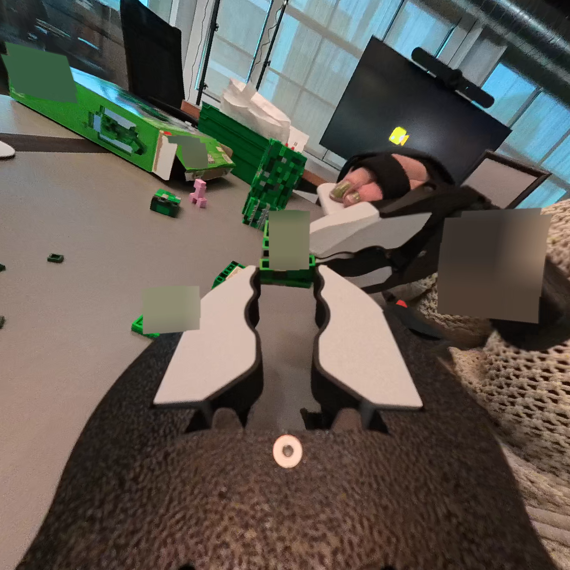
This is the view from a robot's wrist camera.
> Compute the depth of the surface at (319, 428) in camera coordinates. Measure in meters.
0.177 m
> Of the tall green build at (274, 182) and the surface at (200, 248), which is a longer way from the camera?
the tall green build at (274, 182)
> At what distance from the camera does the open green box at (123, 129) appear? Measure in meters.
0.396 m
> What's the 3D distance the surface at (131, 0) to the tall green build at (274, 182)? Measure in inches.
49.9 in
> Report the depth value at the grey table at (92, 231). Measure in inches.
9.4 in
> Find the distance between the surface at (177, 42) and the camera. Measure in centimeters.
127.9 cm
